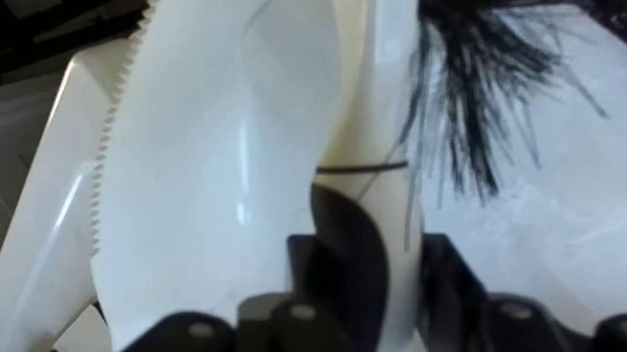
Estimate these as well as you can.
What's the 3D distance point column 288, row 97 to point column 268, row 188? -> approx. 4.2 cm
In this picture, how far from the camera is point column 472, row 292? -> approx. 14.2 cm
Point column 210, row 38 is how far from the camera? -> approx. 25.7 cm
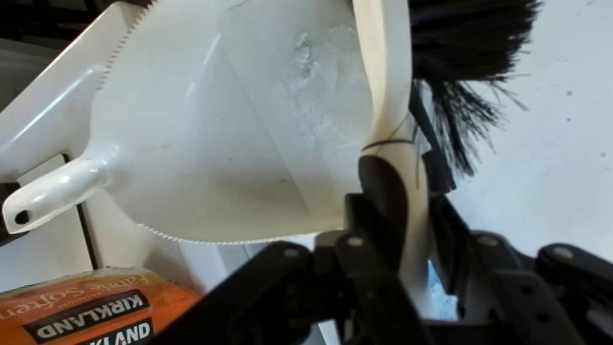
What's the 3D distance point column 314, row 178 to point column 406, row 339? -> approx. 22.7 cm
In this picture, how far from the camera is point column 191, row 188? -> approx. 33.3 cm
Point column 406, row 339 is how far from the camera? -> approx. 8.0 cm
